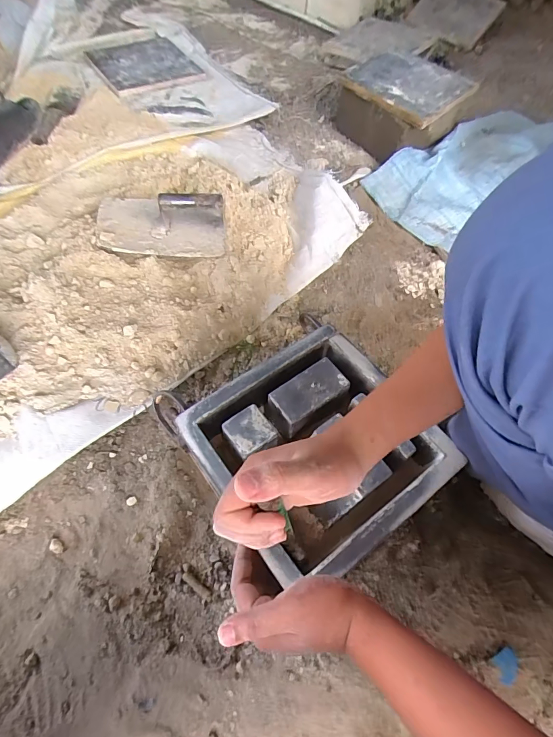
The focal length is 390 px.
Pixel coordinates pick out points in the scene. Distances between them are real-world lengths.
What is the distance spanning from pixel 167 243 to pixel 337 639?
24.18 inches

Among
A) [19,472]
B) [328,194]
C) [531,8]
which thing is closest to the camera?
[19,472]

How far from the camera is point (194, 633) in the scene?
45.1 centimetres

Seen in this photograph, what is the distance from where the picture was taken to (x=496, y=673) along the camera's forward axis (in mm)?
429

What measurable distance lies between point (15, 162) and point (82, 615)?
0.822 m

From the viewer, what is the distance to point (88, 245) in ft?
2.138

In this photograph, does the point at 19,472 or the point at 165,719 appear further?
the point at 19,472

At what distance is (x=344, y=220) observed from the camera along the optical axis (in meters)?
0.781

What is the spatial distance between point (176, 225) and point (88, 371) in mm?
298

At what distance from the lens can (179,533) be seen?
0.494m

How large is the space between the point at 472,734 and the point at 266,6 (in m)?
1.689

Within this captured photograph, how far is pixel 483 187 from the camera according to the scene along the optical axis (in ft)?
3.012

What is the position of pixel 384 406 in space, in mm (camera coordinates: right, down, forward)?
(92, 33, 330)

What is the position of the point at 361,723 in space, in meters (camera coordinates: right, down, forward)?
(0.091, 0.382, 0.415)

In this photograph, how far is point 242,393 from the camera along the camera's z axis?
1.546ft

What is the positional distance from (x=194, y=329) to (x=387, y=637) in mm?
470

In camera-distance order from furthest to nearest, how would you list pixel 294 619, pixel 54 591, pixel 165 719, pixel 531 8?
pixel 531 8 → pixel 54 591 → pixel 165 719 → pixel 294 619

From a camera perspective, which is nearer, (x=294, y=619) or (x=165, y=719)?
(x=294, y=619)

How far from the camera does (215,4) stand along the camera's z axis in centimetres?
120.6

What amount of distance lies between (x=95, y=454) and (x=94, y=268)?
312mm

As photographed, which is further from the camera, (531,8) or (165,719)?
(531,8)

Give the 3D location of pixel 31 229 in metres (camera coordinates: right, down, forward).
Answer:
(-0.430, -0.244, 0.678)

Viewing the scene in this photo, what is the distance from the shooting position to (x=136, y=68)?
3.136ft
